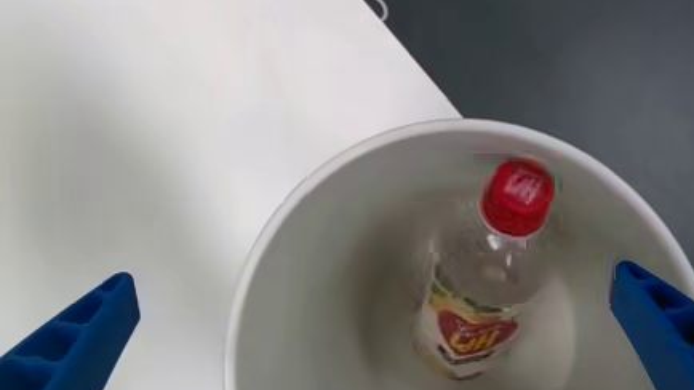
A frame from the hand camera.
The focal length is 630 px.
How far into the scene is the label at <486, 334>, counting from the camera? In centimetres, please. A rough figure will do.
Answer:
36 centimetres
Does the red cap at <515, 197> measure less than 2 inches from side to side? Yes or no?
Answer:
yes
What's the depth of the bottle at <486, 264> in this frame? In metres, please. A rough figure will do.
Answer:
0.34 metres
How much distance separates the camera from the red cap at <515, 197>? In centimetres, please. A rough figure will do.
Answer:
31 centimetres
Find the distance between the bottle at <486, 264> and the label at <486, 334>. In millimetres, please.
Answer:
48 millimetres
